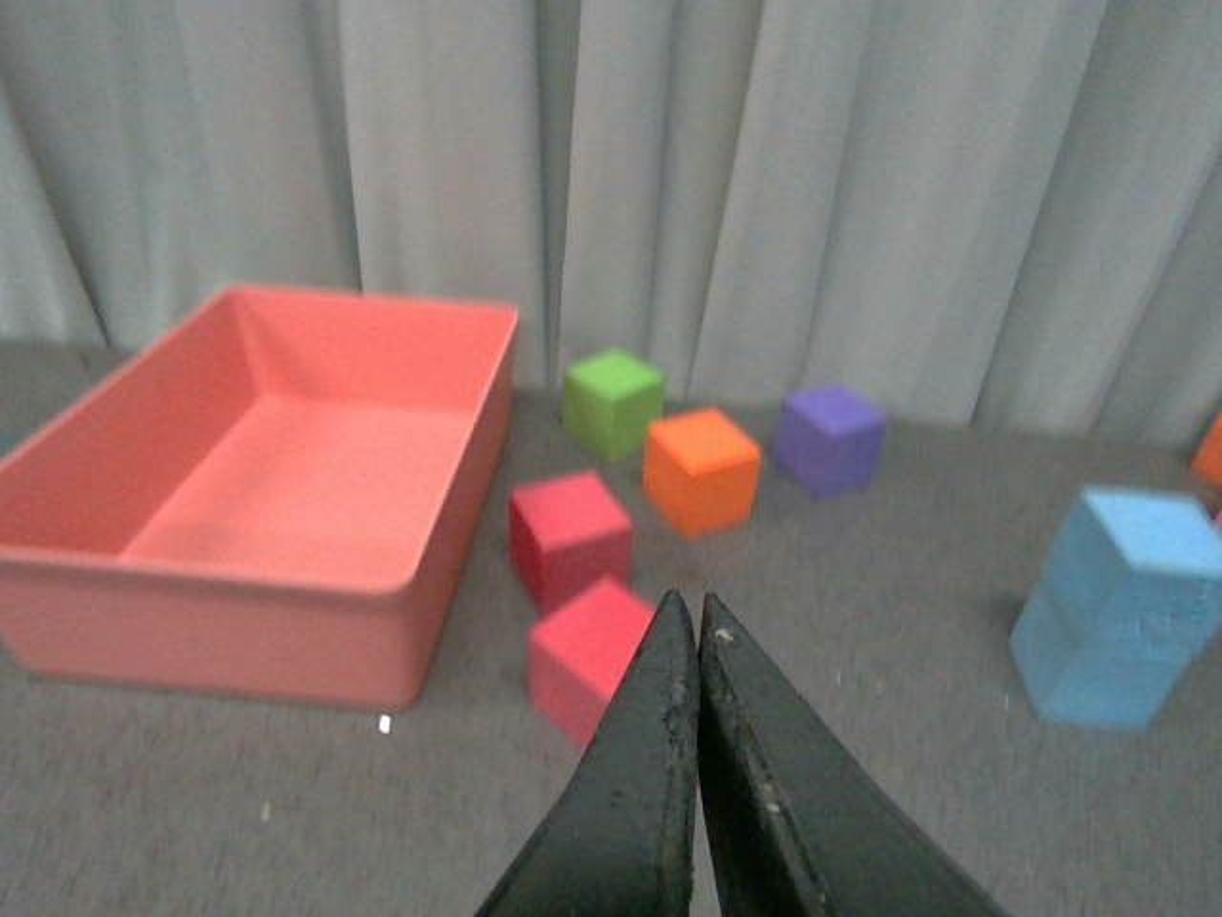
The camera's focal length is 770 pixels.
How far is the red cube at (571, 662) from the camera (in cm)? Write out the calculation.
Physical span ≈ 8.1 cm
Edge pixels: (544, 716), (615, 579)
Apparent span = √((615 - 544)² + (716 - 579)²) = 154 px
Distance from the camera = focal length · physical span / apparent span = 770 · 8.1 / 154 = 40.5 cm
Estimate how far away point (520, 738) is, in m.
0.398
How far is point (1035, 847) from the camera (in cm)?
36.7
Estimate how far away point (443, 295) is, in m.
0.683
